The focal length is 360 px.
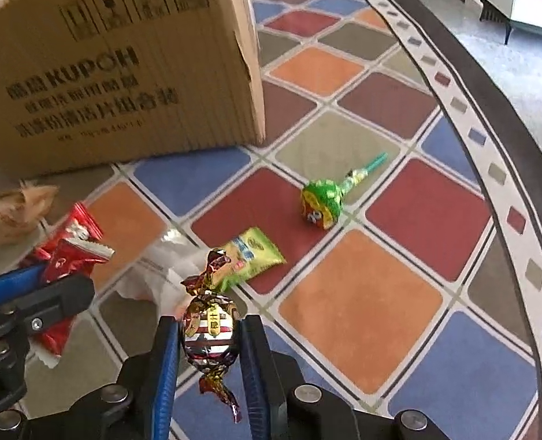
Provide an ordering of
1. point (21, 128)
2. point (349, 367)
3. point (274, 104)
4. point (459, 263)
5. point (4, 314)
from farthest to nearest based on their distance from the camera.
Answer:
point (274, 104) > point (21, 128) > point (459, 263) > point (349, 367) > point (4, 314)

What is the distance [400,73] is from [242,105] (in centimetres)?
16.2

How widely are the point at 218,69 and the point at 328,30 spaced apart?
212 mm

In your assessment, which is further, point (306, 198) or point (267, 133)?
point (267, 133)

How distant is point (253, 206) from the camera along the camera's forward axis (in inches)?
8.45

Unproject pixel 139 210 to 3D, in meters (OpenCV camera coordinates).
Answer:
(-0.086, -0.007, 0.224)

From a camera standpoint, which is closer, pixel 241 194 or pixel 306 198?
pixel 306 198

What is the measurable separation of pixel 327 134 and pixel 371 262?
0.333 ft

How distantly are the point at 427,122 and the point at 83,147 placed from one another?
25.6 centimetres

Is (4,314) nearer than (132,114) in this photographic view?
Yes

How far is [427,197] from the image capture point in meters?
0.205

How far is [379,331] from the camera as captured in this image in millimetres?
163

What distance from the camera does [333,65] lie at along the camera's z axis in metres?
0.296

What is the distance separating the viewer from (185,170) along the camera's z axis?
0.785 feet

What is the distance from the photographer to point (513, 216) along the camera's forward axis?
0.621 ft

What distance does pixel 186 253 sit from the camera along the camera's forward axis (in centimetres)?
16.1

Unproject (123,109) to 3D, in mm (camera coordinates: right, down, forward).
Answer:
(-92, -72, 207)

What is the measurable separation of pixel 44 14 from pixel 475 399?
0.976 feet

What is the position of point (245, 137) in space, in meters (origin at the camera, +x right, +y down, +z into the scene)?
(-0.016, -0.055, 0.232)

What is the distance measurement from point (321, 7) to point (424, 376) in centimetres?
40.5

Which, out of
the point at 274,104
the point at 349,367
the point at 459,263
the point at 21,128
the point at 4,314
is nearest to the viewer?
the point at 4,314

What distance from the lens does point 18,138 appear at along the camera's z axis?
0.706ft

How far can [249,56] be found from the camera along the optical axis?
0.196 m
